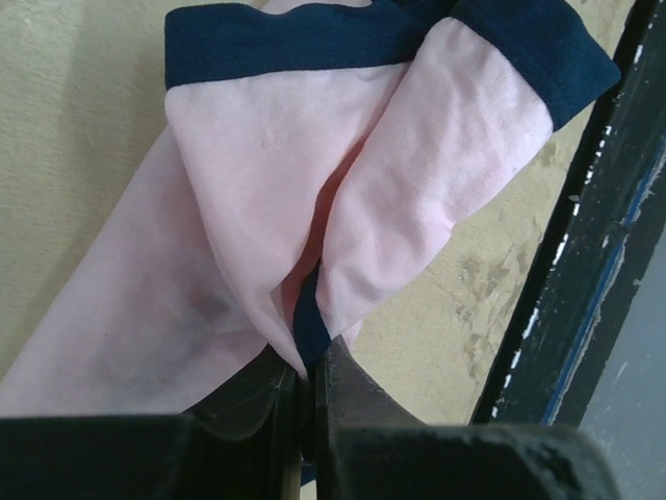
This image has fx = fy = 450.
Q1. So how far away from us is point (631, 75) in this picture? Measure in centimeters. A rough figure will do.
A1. 25 cm.

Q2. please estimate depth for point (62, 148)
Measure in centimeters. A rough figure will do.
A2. 11 cm.

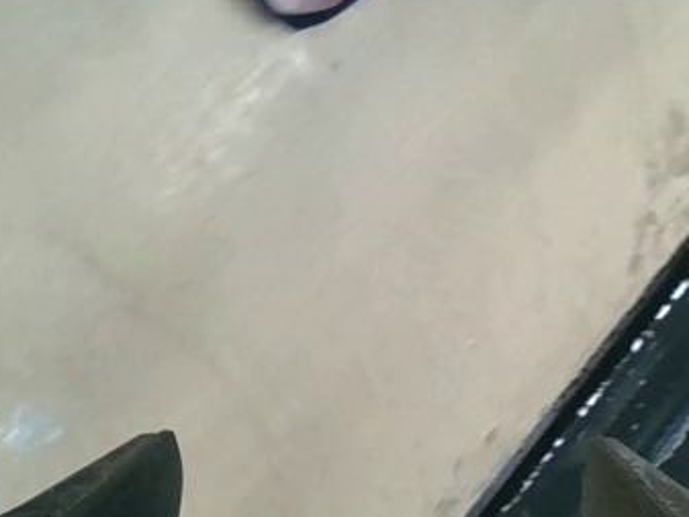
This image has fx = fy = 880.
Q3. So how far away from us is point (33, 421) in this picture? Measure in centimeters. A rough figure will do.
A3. 28 cm.

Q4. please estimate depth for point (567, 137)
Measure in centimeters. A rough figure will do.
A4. 35 cm.

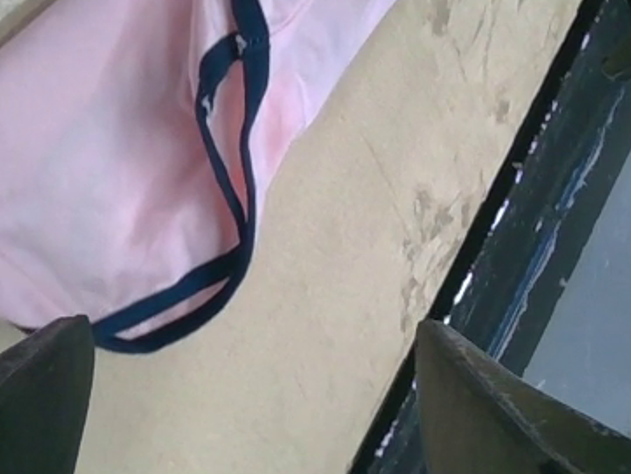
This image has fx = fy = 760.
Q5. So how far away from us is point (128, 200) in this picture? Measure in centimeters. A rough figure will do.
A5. 24 cm.

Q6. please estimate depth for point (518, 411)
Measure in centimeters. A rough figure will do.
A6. 10 cm.

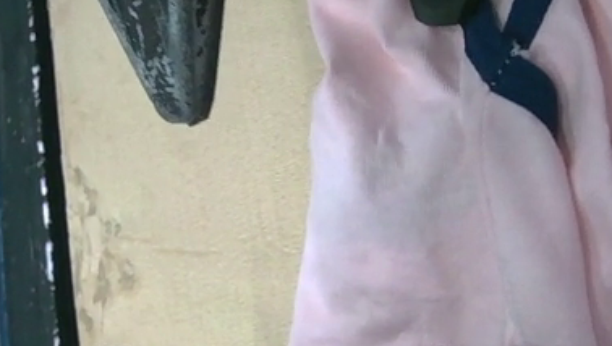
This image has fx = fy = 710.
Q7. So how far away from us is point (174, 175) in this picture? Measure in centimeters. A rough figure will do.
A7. 26 cm.

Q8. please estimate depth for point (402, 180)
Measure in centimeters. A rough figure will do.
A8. 15 cm.

